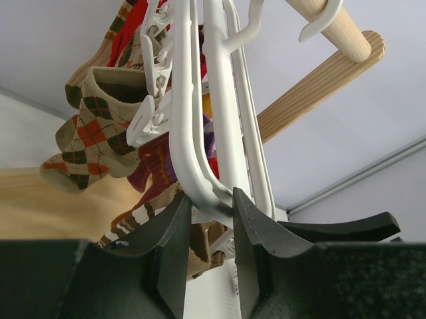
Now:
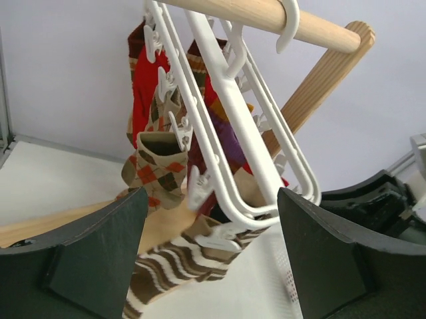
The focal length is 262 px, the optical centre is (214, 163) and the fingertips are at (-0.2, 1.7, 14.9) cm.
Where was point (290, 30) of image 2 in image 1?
[328, 17]
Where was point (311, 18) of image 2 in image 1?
[344, 12]
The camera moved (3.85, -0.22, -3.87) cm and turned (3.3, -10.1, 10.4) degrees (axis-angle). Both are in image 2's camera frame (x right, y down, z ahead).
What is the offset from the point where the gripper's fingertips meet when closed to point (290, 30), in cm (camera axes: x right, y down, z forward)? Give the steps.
In image 1: (328, 17)
Lens distortion: small
With the camera's turn undone = (328, 17) rotated by (-3.3, 10.1, -10.4) degrees = (353, 1)
Parallax in x = 353 − 290 = 63 px
Pixels from centre = 353 − 214 = 139 px
Depth = (focal length × move right − pixels from centre × move ahead) ÷ parallax = (262 × 3.85 − 139 × (-3.87)) ÷ 63 = (1008.7 − (-537.93)) ÷ 63 = 1546.63 ÷ 63 = 24.5 cm
Right of the camera ≈ 7.2 cm
Down from the camera ≈ -12.6 cm
From the fingertips = (right, down, depth) − fingertips = (7.2, -12.6, 24.5) − (-0.2, 1.7, 14.9) = (7.4, -14.3, 9.6) cm
Is that point where the fingertips would close? no
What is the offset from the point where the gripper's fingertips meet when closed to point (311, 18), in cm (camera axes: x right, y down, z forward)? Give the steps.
In image 1: (344, 12)
Lens distortion: small
With the camera's turn undone = (344, 12) rotated by (-3.3, 10.1, -10.4) degrees = (370, -9)
Parallax in x = 370 − 311 = 59 px
Pixels from centre = 370 − 214 = 156 px
Depth = (focal length × move right − pixels from centre × move ahead) ÷ parallax = (262 × 3.85 − 156 × (-3.87)) ÷ 59 = (1008.7 − (-603.72)) ÷ 59 = 1612.42 ÷ 59 = 27.3 cm
Right of the camera ≈ 10.2 cm
Down from the camera ≈ -15.4 cm
From the fingertips = (right, down, depth) − fingertips = (10.2, -15.4, 27.3) − (-0.2, 1.7, 14.9) = (10.4, -17.1, 12.4) cm
Is that point where the fingertips would close? no
